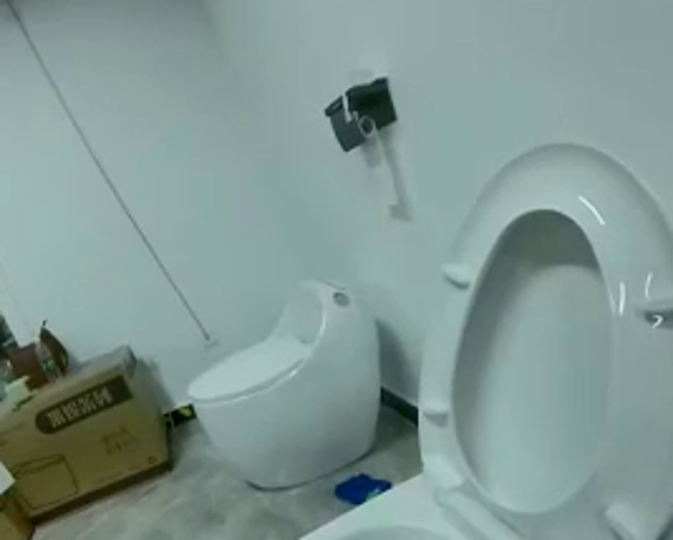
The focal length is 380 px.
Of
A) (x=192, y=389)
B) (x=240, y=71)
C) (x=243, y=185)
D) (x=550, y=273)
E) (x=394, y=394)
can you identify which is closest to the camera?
(x=550, y=273)

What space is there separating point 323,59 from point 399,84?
0.363 m

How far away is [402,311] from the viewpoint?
124.2cm

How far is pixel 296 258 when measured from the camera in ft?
6.401

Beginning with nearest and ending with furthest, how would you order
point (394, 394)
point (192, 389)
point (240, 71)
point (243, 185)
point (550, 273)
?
point (550, 273) → point (192, 389) → point (394, 394) → point (240, 71) → point (243, 185)

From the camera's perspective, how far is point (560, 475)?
1.139 feet

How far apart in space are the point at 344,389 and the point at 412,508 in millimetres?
637

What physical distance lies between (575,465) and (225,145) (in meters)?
2.016

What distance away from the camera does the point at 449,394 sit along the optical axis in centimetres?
47.2

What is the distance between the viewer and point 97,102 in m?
1.758

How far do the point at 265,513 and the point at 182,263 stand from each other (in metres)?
1.325

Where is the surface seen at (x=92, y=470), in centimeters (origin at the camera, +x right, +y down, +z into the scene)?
(-100.1, 76.5, 120.4)

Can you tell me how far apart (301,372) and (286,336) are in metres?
0.284

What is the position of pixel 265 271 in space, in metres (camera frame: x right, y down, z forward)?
(-0.370, -0.001, 2.050)

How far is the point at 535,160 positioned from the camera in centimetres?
38.1

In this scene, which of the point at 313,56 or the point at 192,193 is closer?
the point at 313,56

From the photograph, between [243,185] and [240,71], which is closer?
[240,71]

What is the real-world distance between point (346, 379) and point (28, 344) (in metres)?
1.552

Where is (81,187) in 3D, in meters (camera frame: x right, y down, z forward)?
(-1.224, -0.481, 1.720)

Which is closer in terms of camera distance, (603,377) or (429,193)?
(603,377)

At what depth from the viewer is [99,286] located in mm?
1730

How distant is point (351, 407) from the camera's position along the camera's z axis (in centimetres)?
113.8

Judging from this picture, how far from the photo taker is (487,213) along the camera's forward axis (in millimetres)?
439
